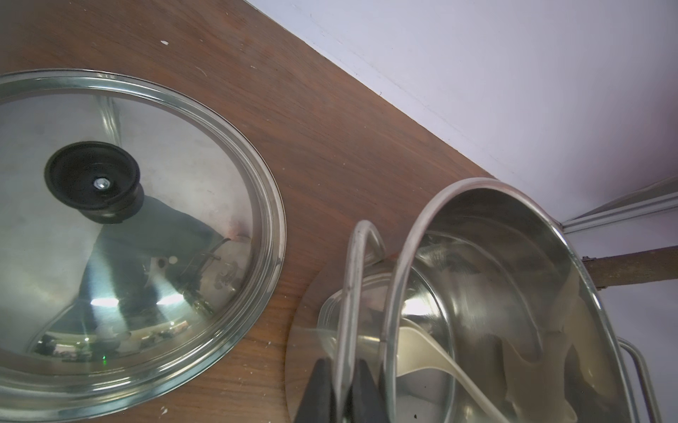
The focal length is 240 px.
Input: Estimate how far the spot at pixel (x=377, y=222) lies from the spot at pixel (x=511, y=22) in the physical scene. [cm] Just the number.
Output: 33.5
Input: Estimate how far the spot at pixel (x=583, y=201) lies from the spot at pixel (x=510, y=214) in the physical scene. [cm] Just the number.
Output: 63.6
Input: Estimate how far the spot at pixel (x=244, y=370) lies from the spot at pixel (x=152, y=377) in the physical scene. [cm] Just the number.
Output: 6.8
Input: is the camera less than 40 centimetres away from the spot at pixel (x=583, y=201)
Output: No
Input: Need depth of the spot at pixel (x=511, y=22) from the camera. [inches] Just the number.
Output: 13.5
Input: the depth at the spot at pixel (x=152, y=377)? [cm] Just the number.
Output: 17.8
